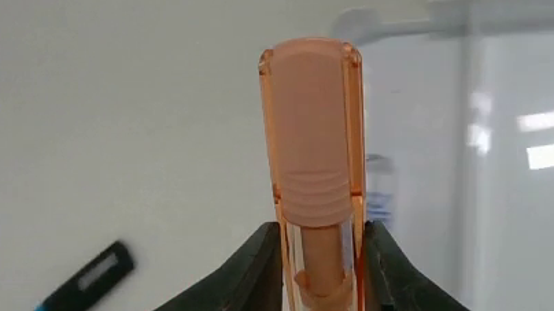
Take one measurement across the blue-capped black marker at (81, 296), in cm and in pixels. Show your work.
True size ~ 2.5 cm
Opposite edges: (67, 281), (91, 307)
Apparent size = sqrt((91 - 67)**2 + (307 - 281)**2) = 35 px
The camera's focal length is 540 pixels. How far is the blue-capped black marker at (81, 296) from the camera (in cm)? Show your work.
Distance from the camera = focal length * true size / apparent size = 540 * 2.5 / 35 = 38.6 cm
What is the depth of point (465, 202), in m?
0.29
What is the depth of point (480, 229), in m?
0.28
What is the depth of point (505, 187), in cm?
28.3
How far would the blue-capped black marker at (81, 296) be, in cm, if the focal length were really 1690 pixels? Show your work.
Distance from the camera = focal length * true size / apparent size = 1690 * 2.5 / 35 = 120.7 cm
